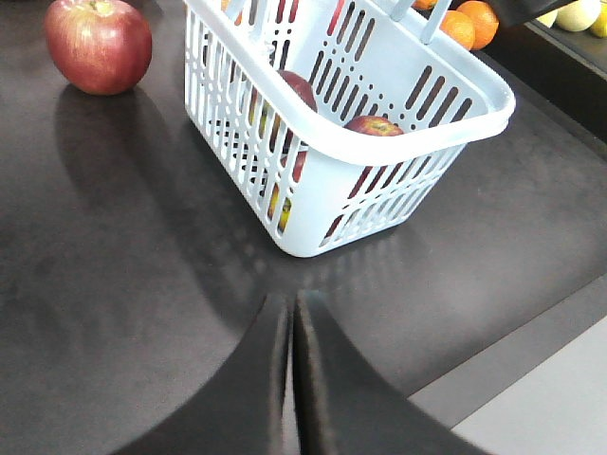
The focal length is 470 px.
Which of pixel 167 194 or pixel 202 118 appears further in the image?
pixel 202 118

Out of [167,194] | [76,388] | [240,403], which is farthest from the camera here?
[167,194]

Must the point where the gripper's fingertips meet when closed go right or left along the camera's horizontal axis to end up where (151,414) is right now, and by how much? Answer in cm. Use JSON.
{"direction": "left", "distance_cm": 8.4}

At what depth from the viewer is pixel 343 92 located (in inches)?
21.11

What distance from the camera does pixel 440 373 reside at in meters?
0.356

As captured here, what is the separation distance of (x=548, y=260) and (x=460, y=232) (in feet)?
0.307

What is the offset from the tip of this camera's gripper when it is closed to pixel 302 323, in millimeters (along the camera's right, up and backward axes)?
(2, 7, 23)

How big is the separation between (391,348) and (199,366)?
14.5cm

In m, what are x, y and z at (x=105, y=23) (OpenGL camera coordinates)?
(-0.167, 0.171, -0.429)

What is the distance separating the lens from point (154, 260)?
36.1 centimetres

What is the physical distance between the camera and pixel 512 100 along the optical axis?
1.159ft

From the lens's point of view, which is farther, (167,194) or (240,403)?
(167,194)

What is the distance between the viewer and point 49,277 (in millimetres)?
331

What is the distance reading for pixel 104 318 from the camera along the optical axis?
12.60 inches

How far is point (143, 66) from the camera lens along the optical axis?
46.6 centimetres

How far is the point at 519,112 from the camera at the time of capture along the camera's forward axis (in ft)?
2.216

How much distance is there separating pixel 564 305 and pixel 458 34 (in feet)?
1.385

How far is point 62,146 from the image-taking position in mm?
418

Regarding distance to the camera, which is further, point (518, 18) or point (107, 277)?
point (107, 277)

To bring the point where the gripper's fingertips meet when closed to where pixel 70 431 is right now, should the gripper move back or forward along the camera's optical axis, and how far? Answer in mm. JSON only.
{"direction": "forward", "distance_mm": 150}

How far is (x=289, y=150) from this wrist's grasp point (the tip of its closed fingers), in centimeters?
21.5

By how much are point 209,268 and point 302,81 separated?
206 millimetres

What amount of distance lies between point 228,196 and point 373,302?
0.158 meters

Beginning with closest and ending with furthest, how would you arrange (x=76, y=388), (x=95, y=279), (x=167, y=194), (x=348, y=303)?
(x=76, y=388), (x=95, y=279), (x=348, y=303), (x=167, y=194)

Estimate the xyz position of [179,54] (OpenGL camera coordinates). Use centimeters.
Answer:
(-13.2, 18.8, -56.4)

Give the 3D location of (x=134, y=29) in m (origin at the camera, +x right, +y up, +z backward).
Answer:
(-0.146, 0.171, -0.443)

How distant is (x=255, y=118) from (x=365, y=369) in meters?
0.284
